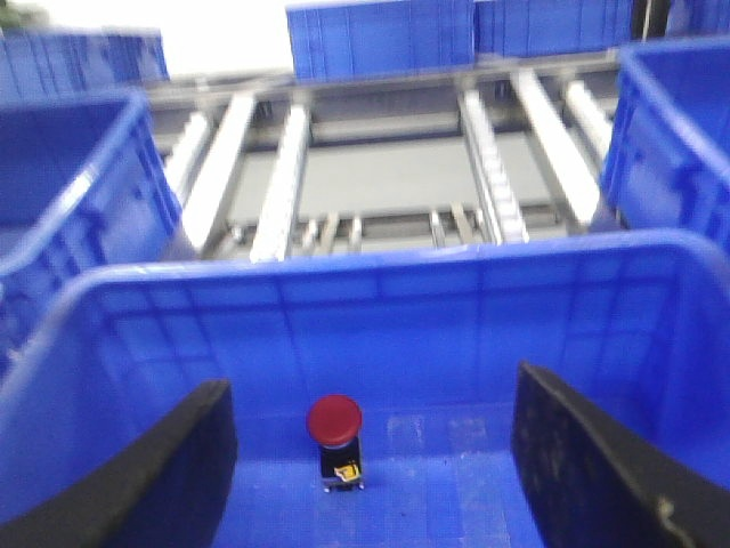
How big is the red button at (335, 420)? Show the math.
Actual span ≈ 3.8 cm
Opposite edges: (307, 420), (362, 420)
Apparent span = 362 - 307 = 55 px
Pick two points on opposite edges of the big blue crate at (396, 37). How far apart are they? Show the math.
Actual span ≈ 42.7 cm
Opposite edges: (291, 45), (473, 32)
Apparent span = sqrt((473 - 291)^2 + (45 - 32)^2) = 182 px
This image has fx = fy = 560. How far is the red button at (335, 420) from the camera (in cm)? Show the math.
Distance = focal length * actual span / apparent span = 560 * 3.8 / 55 = 38.7 cm
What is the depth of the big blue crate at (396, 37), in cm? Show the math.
Distance = focal length * actual span / apparent span = 560 * 42.7 / 182 = 131.4 cm
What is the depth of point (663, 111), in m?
0.508
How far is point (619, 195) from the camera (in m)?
0.640
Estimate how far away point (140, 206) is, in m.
0.608
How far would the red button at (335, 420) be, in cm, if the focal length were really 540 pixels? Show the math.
Distance = focal length * actual span / apparent span = 540 * 3.8 / 55 = 37.3 cm
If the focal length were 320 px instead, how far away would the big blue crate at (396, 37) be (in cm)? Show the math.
Distance = focal length * actual span / apparent span = 320 * 42.7 / 182 = 75.1 cm
